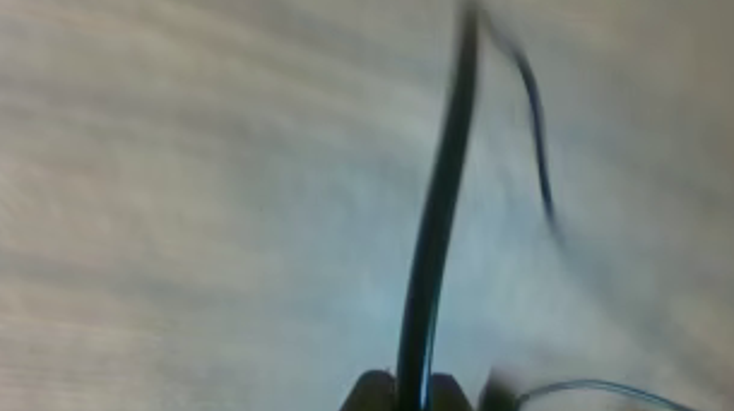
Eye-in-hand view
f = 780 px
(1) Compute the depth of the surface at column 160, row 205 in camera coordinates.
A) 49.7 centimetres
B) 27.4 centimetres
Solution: B
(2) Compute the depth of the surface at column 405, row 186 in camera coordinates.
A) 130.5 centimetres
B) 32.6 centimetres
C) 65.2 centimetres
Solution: B
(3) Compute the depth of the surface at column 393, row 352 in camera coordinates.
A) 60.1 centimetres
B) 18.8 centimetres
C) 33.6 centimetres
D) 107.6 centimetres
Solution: C
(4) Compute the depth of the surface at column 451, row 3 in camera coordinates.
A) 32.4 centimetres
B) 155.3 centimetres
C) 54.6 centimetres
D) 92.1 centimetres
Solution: A
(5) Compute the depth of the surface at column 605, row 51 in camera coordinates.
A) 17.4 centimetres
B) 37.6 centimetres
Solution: B
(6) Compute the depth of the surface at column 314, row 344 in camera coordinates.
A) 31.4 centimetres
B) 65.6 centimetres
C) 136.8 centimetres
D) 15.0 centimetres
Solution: A
